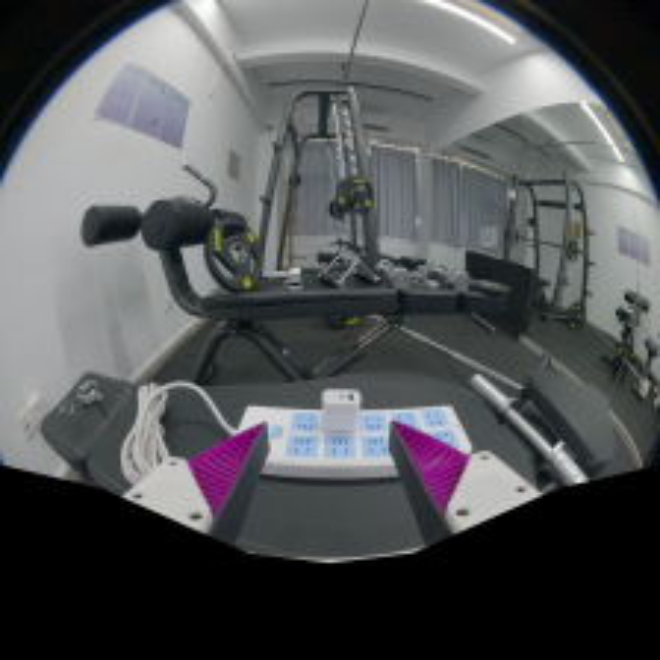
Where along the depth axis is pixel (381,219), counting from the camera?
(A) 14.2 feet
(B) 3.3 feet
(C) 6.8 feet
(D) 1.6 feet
A
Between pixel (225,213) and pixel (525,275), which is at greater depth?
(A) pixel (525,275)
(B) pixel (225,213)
A
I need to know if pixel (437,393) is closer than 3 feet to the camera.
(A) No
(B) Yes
B
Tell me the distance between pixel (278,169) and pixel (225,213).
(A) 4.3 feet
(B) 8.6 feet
A
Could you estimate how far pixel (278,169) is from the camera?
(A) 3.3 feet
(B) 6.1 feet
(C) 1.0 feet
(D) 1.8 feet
B
